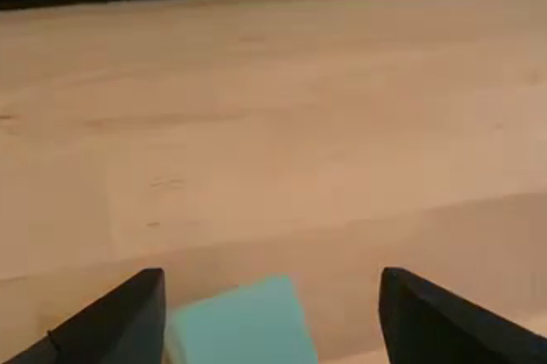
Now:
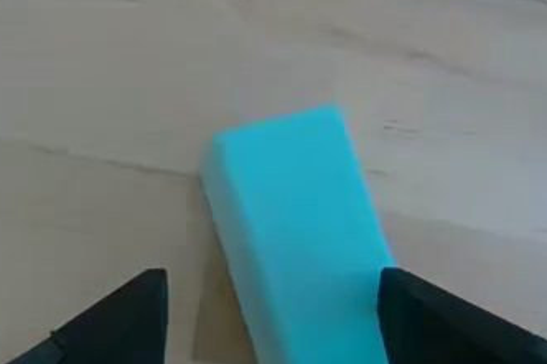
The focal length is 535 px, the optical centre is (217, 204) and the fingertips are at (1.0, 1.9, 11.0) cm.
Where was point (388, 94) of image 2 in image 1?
[150, 159]
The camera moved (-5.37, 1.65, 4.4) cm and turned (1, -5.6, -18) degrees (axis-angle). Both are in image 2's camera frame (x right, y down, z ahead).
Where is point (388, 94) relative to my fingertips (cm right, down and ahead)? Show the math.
Match in image 1: (150, 159)
Lens distortion: small
Corrected for the turn = (150, 159) rotated by (-1, 5.6, 18) degrees = (217, 158)
Parallax in x = 217 − 388 = -171 px
Pixels from centre = 217 − 217 = 0 px
Depth = (focal length × move right − pixels from centre × move ahead) ÷ parallax = (535 × (-5.37) − 0 × 4.4) ÷ (-171) = (-2872.95 − 0) ÷ (-171) = -2872.95 ÷ (-171) = 16.8 cm
Right of the camera = (x − centre x) × depth ÷ focal length = (388 − 217) × 16.8 ÷ 535 = 5.4 cm
Down from the camera = (y − centre y) × depth ÷ focal length = (94 − 204) × 16.8 ÷ 535 = -3.5 cm
From the fingertips = (right, down, depth) − fingertips = (5.4, -3.5, 16.8) − (1.0, 1.9, 11.0) = (4.4, -5.4, 5.8) cm
Between the fingers? no
